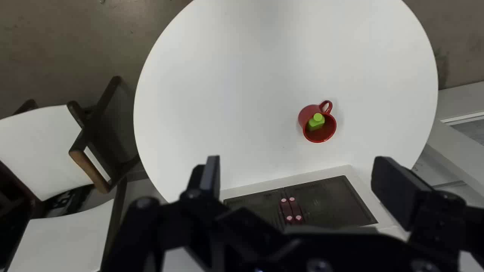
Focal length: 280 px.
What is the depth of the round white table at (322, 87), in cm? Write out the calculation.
Real size ≈ 86.2 cm
Opposite edges: (134, 105), (436, 77)
Size in the image = √((436 - 134)² + (105 - 77)²) = 303 px
Depth = focal length · real size / size in the image = 280 · 86.2 / 303 = 79.7 cm
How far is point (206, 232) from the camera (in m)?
0.100
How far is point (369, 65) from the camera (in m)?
0.761
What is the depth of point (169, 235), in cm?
11.1
